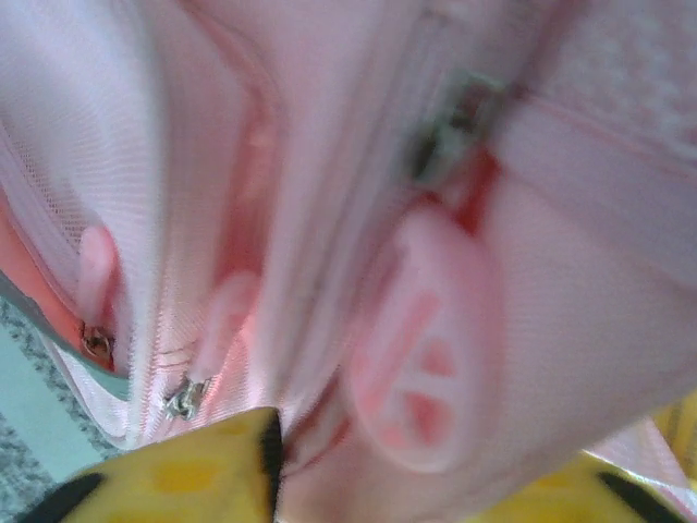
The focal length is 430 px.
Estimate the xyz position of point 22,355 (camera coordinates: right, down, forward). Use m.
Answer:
(-0.502, 0.138, 0.651)

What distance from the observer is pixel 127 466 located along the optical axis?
6.6 cm

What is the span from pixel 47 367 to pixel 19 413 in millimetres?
72

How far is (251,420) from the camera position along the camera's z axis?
83 mm

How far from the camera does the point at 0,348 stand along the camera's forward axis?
2.091ft

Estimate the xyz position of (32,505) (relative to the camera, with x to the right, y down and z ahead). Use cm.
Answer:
(-46.4, 35.0, 62.2)

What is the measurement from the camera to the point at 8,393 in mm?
631

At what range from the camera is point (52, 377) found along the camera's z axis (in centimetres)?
67.0

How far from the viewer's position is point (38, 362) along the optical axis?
662 mm

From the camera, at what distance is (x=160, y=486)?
62 mm

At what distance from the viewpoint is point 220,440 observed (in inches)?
2.93

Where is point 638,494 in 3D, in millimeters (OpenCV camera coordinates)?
(40, 31, 58)

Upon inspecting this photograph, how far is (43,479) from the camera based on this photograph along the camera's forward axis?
636mm
